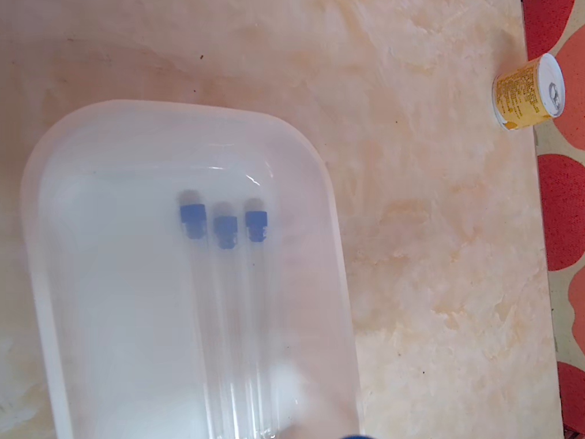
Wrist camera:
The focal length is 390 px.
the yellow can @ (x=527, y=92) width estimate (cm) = 9
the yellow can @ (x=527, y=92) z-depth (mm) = 490
